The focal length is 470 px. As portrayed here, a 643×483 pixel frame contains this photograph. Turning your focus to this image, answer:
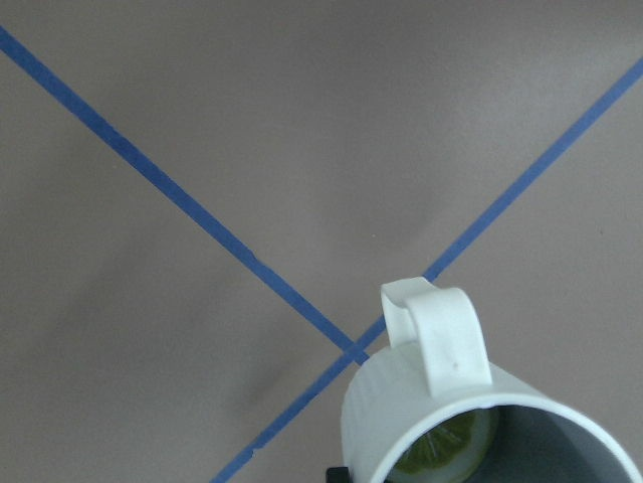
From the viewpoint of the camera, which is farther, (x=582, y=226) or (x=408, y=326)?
(x=582, y=226)

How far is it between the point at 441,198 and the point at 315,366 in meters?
0.14

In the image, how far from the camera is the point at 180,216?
28.9 cm

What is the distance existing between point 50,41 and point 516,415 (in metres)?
0.30

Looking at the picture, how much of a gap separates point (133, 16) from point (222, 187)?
0.11 m

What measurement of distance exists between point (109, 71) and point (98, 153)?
46 millimetres

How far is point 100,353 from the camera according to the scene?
0.991ft

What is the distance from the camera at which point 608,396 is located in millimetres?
373

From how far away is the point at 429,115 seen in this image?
29.7cm

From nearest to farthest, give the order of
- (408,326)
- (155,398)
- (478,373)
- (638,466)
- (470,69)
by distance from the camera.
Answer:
1. (478,373)
2. (408,326)
3. (470,69)
4. (155,398)
5. (638,466)

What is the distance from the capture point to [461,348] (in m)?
0.15

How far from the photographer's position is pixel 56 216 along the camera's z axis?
278 mm

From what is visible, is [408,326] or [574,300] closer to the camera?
[408,326]

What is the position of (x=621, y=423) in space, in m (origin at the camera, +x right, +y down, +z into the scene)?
(0.246, 0.147, 0.382)

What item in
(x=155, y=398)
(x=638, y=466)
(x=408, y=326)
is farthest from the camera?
(x=638, y=466)

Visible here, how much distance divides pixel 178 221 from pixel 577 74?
0.899 ft

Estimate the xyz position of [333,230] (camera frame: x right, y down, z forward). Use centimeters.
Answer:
(0.7, -0.9, 30.6)

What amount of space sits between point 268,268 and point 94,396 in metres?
0.14

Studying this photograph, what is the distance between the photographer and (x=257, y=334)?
31.5 cm

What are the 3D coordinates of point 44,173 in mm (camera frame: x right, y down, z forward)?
(-161, -41, 271)

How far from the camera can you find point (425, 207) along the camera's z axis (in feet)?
1.02

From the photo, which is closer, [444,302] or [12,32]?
[444,302]

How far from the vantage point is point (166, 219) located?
288 mm
